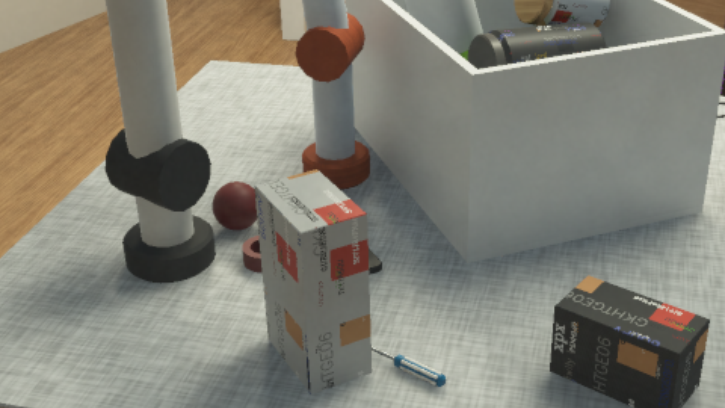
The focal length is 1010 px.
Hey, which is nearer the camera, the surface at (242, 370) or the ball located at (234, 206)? surface at (242, 370)
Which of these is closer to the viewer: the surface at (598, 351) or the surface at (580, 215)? surface at (598, 351)
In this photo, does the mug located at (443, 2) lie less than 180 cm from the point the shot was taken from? Yep
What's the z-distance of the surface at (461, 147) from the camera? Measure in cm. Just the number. 106.3
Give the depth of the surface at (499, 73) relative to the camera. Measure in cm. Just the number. 101.1
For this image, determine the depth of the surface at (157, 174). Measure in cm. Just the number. 102.2
